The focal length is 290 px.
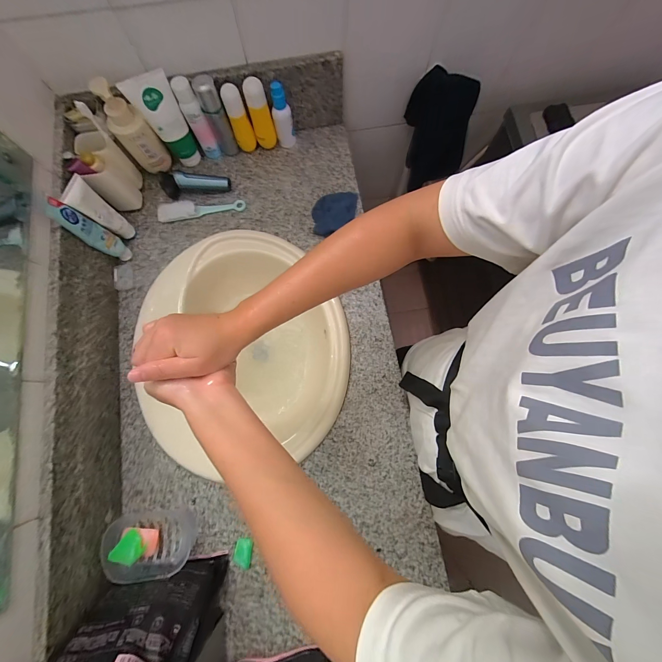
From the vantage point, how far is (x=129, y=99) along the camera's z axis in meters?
0.583

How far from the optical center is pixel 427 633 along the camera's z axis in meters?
0.181

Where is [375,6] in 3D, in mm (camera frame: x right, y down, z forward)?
(86, -626, 562)

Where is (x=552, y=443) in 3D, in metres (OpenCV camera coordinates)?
(0.145, 0.074, 0.190)

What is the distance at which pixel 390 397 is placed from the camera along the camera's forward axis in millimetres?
606

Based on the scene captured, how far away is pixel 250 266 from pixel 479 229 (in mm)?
540

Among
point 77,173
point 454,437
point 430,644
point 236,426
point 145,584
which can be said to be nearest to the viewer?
point 430,644

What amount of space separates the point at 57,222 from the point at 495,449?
76.3cm

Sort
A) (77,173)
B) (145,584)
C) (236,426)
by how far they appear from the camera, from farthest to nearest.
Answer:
1. (77,173)
2. (145,584)
3. (236,426)

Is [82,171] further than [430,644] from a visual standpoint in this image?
Yes

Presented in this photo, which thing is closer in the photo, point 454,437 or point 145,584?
point 454,437

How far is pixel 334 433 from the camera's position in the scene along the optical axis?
0.592 metres

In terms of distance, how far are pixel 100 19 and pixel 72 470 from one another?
2.576 feet

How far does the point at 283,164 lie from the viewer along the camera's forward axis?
0.737 meters

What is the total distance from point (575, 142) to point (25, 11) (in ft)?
2.775

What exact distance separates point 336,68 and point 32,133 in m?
0.672

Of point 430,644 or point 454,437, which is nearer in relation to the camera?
point 430,644

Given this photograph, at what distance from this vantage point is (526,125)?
0.740 m

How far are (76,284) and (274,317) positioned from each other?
48.8 centimetres

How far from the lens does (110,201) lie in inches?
26.28

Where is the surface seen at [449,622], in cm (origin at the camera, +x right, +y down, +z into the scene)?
(7.4, 18.3, 18.2)

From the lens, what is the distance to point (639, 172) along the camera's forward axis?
182mm

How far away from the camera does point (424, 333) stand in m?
1.570
